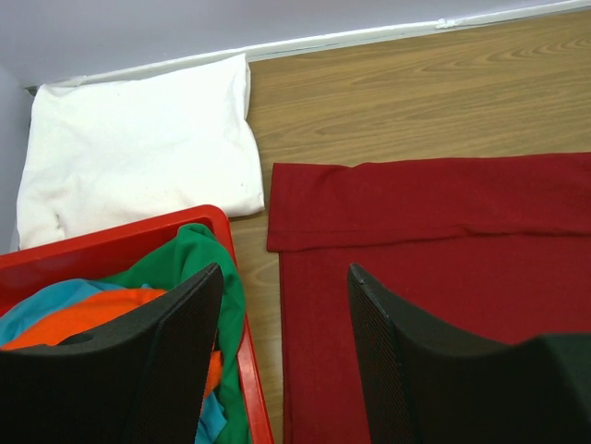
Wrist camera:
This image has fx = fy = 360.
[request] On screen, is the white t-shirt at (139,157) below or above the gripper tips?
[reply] above
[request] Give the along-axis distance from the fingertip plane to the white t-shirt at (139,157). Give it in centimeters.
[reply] 24.3 centimeters
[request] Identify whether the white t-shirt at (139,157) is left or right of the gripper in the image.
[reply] left
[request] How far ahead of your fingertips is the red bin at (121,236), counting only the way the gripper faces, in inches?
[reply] 4.5 inches
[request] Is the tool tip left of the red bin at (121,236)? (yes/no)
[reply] no
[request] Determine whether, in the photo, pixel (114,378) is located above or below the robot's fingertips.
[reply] below
